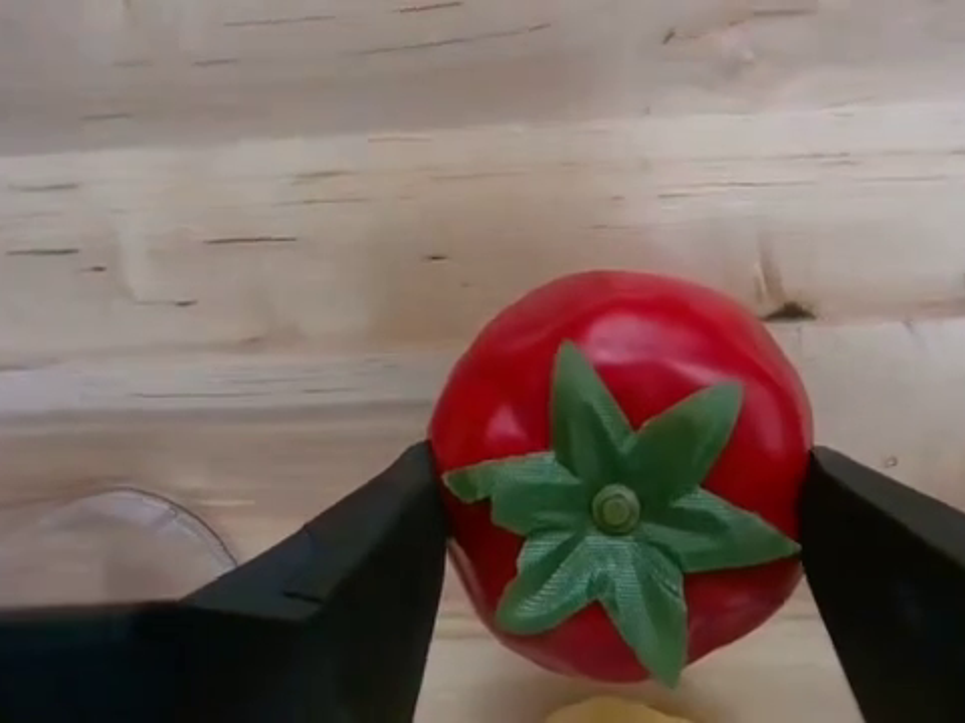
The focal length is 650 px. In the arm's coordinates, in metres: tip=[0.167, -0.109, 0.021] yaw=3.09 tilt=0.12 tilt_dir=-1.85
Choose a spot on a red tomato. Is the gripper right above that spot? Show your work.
Red tomato: pixel (620, 483)
Going straight down, the gripper lands at: (635, 475)
Gap right in the image ~ -0.004 m
Gap up in the image ~ 0.007 m
Image right, in the arm's axes = (cos(yaw), sin(yaw)) = (cos(3.09), sin(3.09)) = (-0.999, 0.052)
Image up, in the arm's axes = (-sin(yaw), cos(yaw)) = (-0.052, -0.999)
Move = gap right * image right + gap up * image up = -0.004 * (-0.999, 0.052) + 0.007 * (-0.052, -0.999) = (0.004, -0.007) m
Goal = tip + move = (0.167, -0.109) + (0.004, -0.007) = (0.171, -0.116) m
Distance to move = sqrt(0.004**2 + (-0.007)**2) = 0.008 m
Lined up (within 0.02 m)? 0.008 < 0.02, so yes
